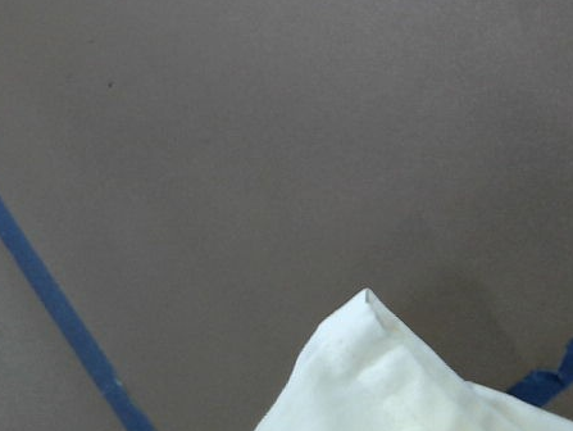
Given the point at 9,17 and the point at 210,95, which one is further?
the point at 9,17

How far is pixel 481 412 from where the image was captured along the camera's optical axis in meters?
0.17

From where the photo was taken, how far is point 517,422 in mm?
174

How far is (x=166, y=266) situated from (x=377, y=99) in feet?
0.33

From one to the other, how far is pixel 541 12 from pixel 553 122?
3.7 cm

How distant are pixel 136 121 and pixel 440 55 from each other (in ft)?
0.40

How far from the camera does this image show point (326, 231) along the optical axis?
20.9cm

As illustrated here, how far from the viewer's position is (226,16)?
0.747ft

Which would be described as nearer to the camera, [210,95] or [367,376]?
[367,376]

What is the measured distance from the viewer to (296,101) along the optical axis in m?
0.22

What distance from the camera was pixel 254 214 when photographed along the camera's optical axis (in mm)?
220

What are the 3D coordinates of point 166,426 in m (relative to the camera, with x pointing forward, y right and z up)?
(0.228, -0.044, -0.078)

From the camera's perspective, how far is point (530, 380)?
7.20 inches

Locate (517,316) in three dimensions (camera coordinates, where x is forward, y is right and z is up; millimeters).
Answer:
(185, 73, -32)

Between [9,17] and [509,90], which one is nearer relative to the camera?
[509,90]

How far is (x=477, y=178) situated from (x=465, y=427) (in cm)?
7.7

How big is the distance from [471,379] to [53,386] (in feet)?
0.54

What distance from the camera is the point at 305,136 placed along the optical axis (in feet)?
0.70

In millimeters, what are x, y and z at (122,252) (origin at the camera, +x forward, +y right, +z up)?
(239, -64, -14)

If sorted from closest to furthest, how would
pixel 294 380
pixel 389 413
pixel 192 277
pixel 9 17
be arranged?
pixel 389 413 → pixel 294 380 → pixel 192 277 → pixel 9 17

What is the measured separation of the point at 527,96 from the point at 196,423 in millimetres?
164

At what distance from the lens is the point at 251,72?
223 mm

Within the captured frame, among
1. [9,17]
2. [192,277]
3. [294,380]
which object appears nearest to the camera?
[294,380]
